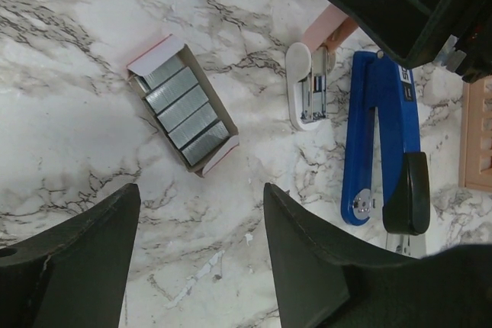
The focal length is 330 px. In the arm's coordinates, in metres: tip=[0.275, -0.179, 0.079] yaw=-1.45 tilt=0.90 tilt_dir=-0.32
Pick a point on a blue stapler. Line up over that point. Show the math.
Blue stapler: pixel (383, 91)
Spot straight below the gripper: (153, 170)
Gap right in the image ≈ 0.179 m
Gap up in the image ≈ 0.054 m
Image right, in the arm's axes = (cos(yaw), sin(yaw)) = (cos(-1.45), sin(-1.45)) = (0.121, -0.993)
Image up, in the arm's axes = (-sin(yaw), cos(yaw)) = (0.993, 0.121)
Move = gap right * image right + gap up * image up = 0.179 * (0.121, -0.993) + 0.054 * (0.993, 0.121) = (0.075, -0.171) m
Target = tip + move = (0.275, -0.179) + (0.075, -0.171) = (0.350, -0.350) m
Distance to move = sqrt(0.075^2 + (-0.171)^2) = 0.187 m
Lined up to begin with (within 0.02 m)? 0.187 >= 0.02, so no
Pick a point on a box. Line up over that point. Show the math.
Box: pixel (172, 47)
Spot straight below the gripper: (153, 170)
Gap right in the image ≈ 0.005 m
Gap up in the image ≈ 0.072 m
Image right, in the arm's axes = (cos(yaw), sin(yaw)) = (cos(-1.45), sin(-1.45)) = (0.121, -0.993)
Image up, in the arm's axes = (-sin(yaw), cos(yaw)) = (0.993, 0.121)
Move = gap right * image right + gap up * image up = 0.005 * (0.121, -0.993) + 0.072 * (0.993, 0.121) = (0.072, 0.004) m
Target = tip + move = (0.275, -0.179) + (0.072, 0.004) = (0.347, -0.175) m
Distance to move = sqrt(0.072^2 + 0.004^2) = 0.072 m
Lined up to begin with (within 0.02 m)? 0.072 >= 0.02, so no
